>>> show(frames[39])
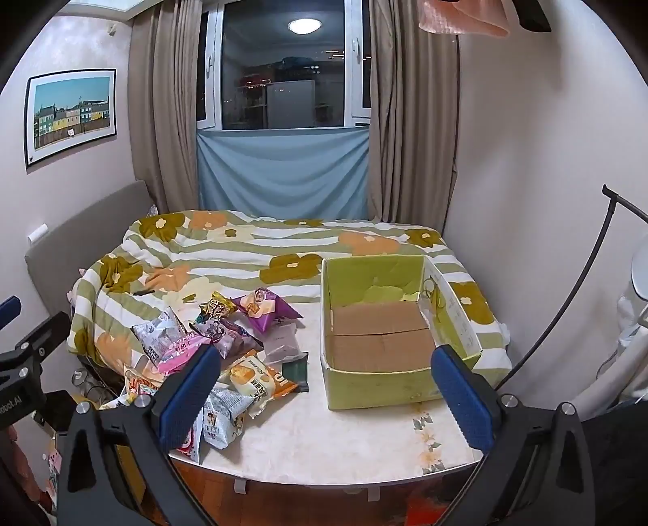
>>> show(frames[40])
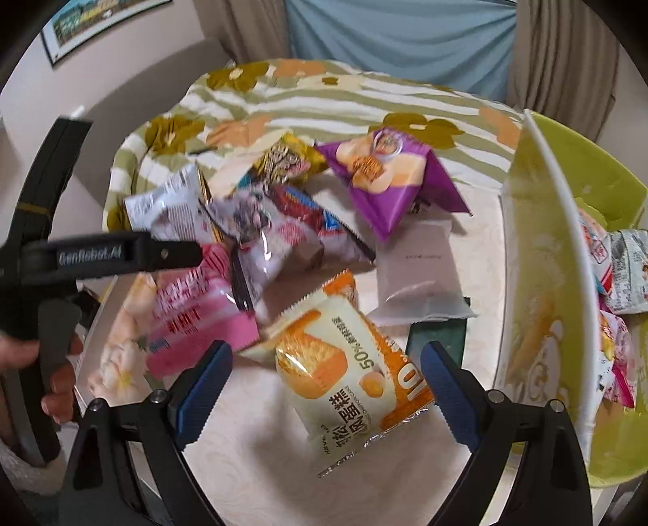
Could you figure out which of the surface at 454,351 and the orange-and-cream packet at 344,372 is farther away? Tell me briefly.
Probably the surface at 454,351.
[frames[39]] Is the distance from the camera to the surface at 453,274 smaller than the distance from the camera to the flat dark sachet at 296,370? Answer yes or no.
No.
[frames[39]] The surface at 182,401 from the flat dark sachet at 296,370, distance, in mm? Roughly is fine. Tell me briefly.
396mm or so.
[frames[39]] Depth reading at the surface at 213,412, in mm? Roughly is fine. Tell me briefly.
Roughly 303mm from the viewpoint.
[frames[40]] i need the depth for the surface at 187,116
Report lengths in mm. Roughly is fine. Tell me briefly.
About 729mm.
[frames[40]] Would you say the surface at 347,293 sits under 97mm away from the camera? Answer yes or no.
No.
